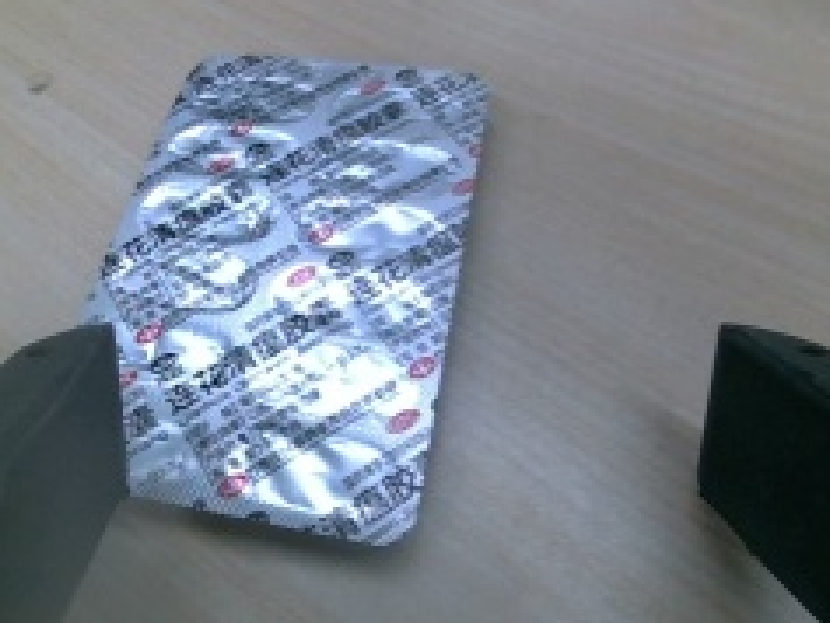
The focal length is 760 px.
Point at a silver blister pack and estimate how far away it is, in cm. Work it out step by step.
Pixel: (271, 295)
Edge pixels: (105, 254), (450, 314)
Size in pixels = √((450 − 105)² + (314 − 254)²) = 350 px
Actual size ≈ 5.8 cm
Distance from the camera = focal length × actual size / size in pixels = 760 × 5.8 / 350 = 12.6 cm
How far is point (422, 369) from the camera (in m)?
0.116
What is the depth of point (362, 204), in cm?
12.7
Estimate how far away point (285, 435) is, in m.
0.113
